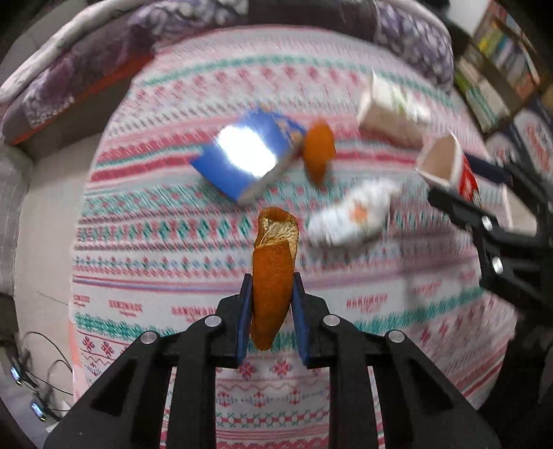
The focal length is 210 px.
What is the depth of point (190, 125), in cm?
19.6
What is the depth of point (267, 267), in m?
0.11
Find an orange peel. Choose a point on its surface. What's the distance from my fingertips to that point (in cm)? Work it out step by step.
Where the fingertips would meet: at (272, 284), depth: about 13.1 cm
Orange peel: at (272, 273), depth: about 10.7 cm
Forward = object depth - fingertip depth = 10.7 - 13.1 = -2.4 cm
Right of the fingertips: about 0.0 cm
Down from the fingertips: about -1.2 cm
Total distance = sqrt(forward^2 + right^2 + down^2) = sqrt((-2.4)^2 + 0.0^2 + (-1.2)^2) = 2.7 cm
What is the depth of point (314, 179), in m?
0.18
